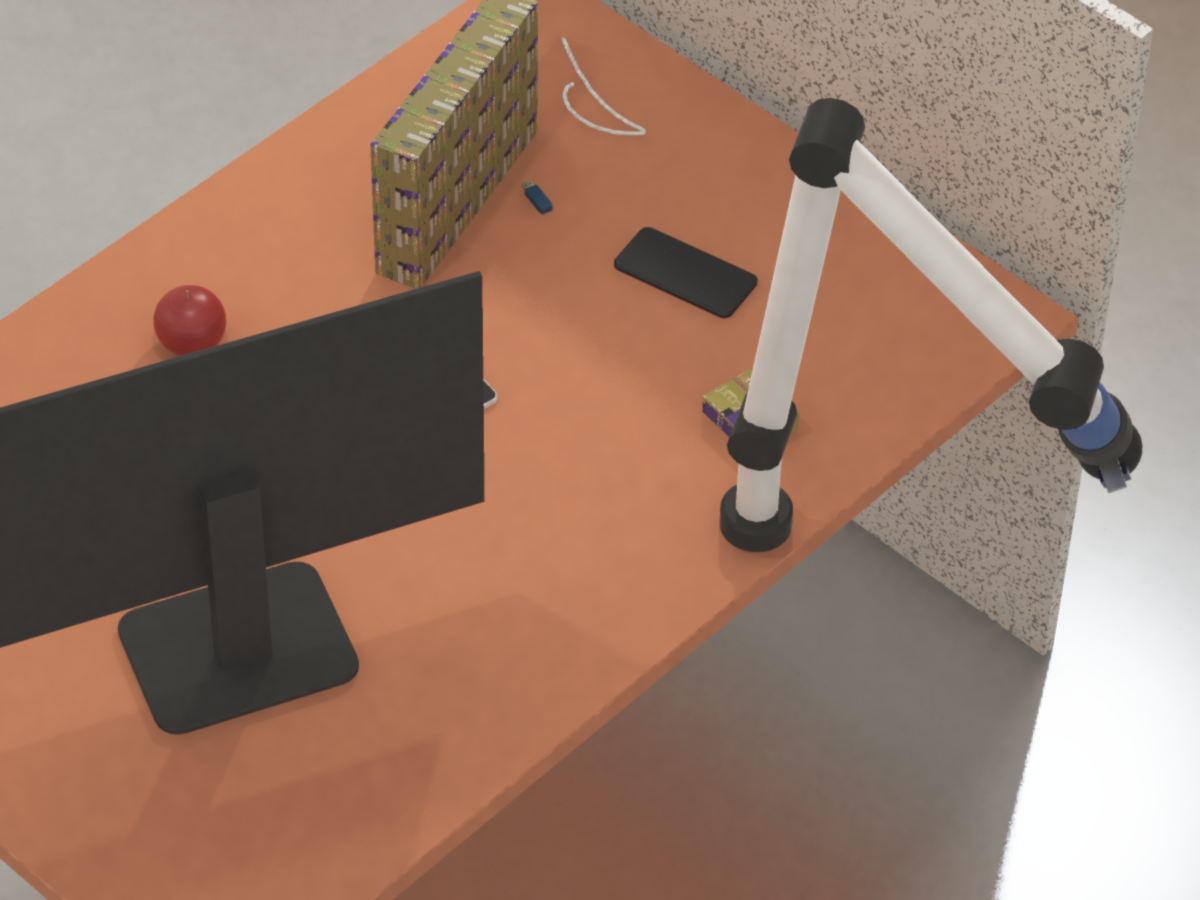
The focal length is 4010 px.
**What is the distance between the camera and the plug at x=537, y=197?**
Depth: 15.0 feet.

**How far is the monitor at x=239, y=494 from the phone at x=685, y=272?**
Around 2.5 feet.

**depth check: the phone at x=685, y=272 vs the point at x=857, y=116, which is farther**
The phone at x=685, y=272 is further.

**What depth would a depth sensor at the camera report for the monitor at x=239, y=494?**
It's roughly 12.9 feet from the lens.

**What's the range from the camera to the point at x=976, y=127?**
About 14.7 feet.

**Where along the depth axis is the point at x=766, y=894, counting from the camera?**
Roughly 15.5 feet from the viewpoint.

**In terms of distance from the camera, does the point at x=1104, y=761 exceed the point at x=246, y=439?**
yes

